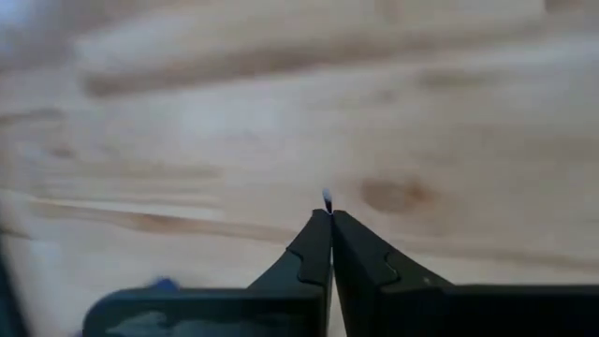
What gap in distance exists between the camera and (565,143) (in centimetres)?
11.6

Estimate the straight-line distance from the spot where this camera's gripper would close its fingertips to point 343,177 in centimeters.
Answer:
5.0

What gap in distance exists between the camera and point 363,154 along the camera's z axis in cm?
15.0

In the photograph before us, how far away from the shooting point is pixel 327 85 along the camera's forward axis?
0.487 ft

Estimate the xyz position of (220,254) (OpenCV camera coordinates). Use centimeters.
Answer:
(-5.9, 5.9, 20.9)

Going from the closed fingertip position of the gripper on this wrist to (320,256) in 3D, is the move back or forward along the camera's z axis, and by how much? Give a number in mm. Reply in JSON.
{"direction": "back", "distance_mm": 40}

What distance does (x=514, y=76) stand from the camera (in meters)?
0.117

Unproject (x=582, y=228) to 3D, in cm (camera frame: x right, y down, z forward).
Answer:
(11.1, 2.4, 12.0)

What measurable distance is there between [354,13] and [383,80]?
32 mm

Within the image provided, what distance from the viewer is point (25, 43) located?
9.37 inches

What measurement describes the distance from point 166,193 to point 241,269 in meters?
0.076

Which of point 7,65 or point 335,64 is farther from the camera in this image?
point 7,65

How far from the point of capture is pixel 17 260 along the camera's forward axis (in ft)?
1.139

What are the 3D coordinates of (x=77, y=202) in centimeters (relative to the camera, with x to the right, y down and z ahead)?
(-20.3, 3.0, 26.7)

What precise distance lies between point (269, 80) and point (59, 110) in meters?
0.198

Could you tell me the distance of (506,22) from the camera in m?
0.114

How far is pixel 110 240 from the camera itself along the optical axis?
259 mm

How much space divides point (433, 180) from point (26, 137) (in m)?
0.341

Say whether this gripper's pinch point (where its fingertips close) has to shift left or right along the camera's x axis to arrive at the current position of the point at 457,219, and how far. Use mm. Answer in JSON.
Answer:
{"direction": "right", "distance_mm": 59}

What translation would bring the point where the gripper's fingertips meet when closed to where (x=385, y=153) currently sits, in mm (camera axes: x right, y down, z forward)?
(27, -25, 36)

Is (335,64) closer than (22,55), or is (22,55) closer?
(335,64)

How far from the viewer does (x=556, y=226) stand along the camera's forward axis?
0.123m

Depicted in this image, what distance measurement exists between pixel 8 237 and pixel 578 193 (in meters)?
0.500

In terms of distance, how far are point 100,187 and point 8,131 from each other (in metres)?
0.127

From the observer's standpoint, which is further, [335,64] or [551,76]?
[335,64]

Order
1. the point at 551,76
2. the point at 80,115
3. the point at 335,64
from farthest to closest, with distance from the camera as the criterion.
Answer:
the point at 80,115
the point at 335,64
the point at 551,76

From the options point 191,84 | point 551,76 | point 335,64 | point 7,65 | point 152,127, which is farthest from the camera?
point 7,65
